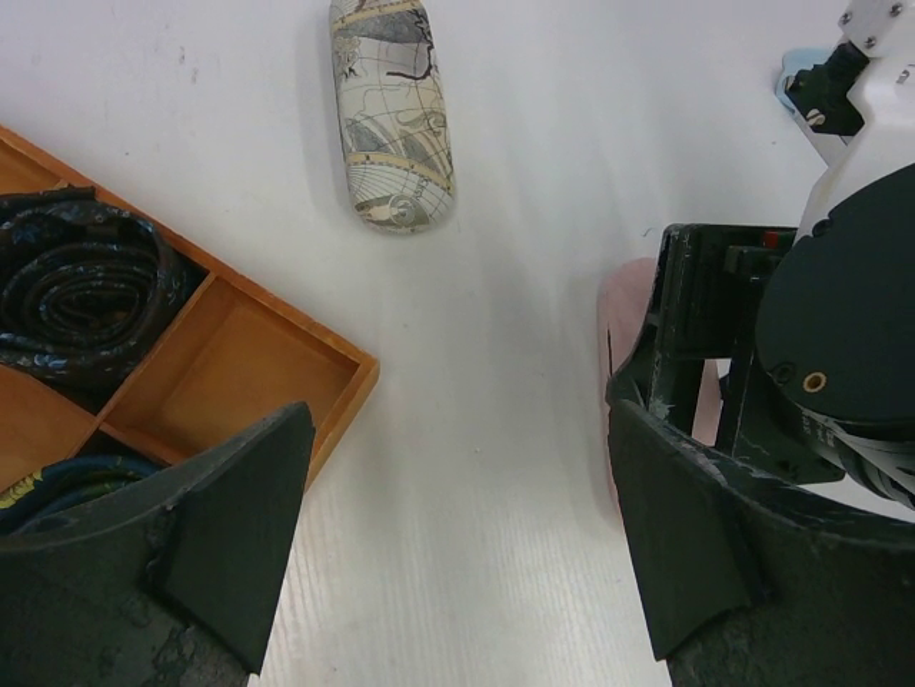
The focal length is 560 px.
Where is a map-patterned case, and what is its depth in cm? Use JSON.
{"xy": [386, 70], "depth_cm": 31.2}
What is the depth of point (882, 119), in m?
0.165
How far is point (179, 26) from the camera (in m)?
0.342
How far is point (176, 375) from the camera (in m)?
0.281
